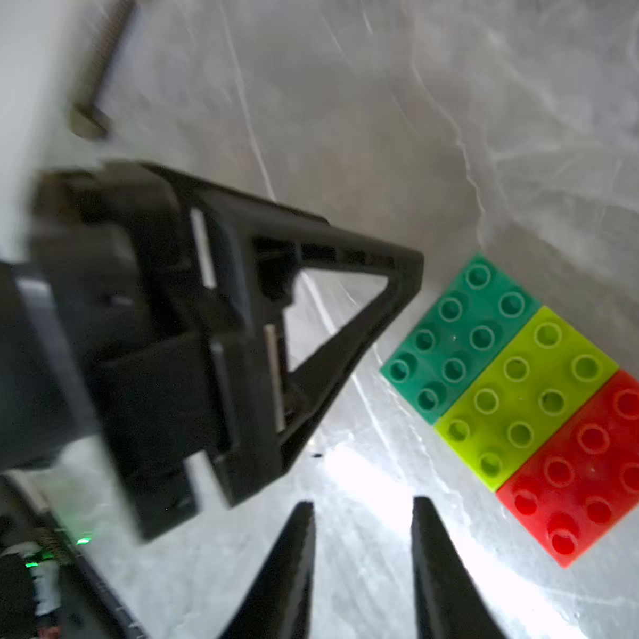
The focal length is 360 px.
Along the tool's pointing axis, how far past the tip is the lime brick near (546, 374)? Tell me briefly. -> About 0.049 m, forward only.
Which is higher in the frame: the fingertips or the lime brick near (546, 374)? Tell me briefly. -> The lime brick near (546, 374) is higher in the frame.
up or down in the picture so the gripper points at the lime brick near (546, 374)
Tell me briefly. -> Go up to aim at the lime brick near (546, 374).
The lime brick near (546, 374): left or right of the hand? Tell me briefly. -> The answer is right.
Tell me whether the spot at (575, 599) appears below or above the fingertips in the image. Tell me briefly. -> The spot at (575, 599) appears below the fingertips in the image.
